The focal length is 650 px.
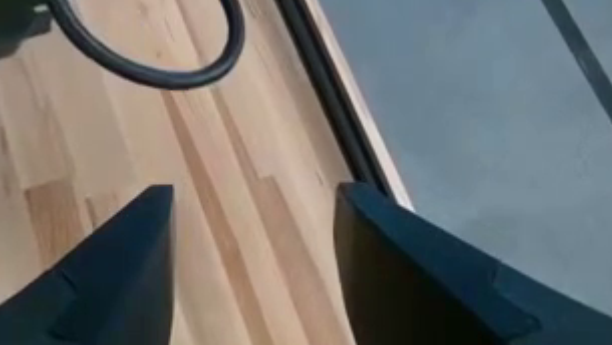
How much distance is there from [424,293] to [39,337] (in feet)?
0.14

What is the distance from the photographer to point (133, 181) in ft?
1.75

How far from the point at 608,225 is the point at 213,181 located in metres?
1.52

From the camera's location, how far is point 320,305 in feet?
1.85

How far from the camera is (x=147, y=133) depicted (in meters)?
0.55

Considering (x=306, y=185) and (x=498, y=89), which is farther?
(x=498, y=89)

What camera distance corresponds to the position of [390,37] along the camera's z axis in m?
1.77

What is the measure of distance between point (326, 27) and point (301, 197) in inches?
6.73

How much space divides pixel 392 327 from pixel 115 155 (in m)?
0.48

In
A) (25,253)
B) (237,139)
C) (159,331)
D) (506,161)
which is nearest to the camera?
(159,331)

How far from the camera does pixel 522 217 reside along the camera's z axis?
173.7 centimetres

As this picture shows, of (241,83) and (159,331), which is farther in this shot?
(241,83)

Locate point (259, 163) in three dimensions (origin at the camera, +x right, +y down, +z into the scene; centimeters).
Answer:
(-4.2, -0.8, 58.0)

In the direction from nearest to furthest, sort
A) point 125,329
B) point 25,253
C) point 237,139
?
point 125,329
point 25,253
point 237,139

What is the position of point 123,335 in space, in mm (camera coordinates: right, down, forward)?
(-18, 16, 65)

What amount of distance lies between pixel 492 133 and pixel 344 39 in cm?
45.4

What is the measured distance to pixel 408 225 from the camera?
0.304 ft

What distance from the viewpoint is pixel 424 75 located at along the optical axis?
1.77 meters

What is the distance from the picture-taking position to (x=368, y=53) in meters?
1.73

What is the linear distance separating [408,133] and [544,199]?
38.8 cm

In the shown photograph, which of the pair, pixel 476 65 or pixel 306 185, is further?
pixel 476 65

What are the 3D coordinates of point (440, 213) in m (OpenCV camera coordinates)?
(0.310, 0.093, 1.652)

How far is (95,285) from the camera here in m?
0.07
